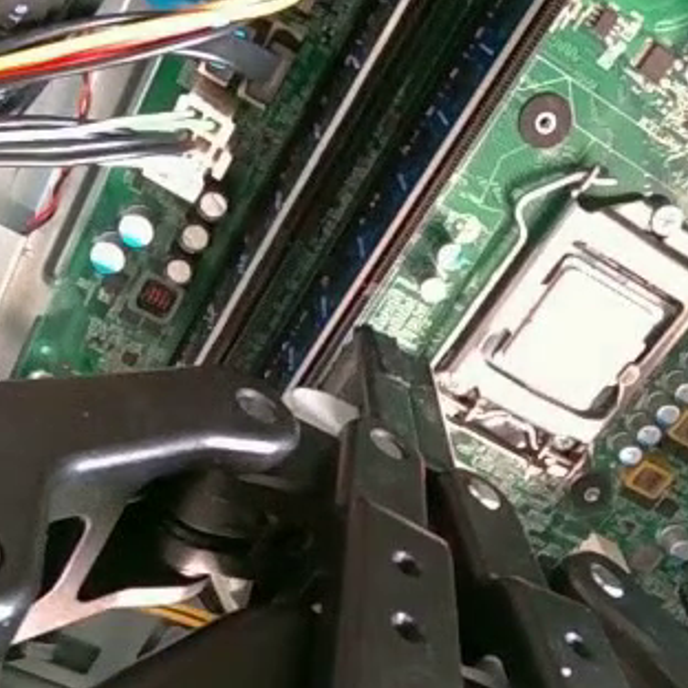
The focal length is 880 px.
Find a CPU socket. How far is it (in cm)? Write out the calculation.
Pixel: (561, 340)
Edges: (479, 436), (652, 235)
Apparent size = sqrt((652 - 479)^2 + (436 - 235)^2) = 265 px
Actual size: about 6.6 cm
Depth = focal length * actual size / apparent size = 880 * 6.6 / 265 = 21.9 cm
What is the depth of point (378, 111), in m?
0.183
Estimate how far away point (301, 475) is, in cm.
11.9
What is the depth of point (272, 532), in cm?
11.6
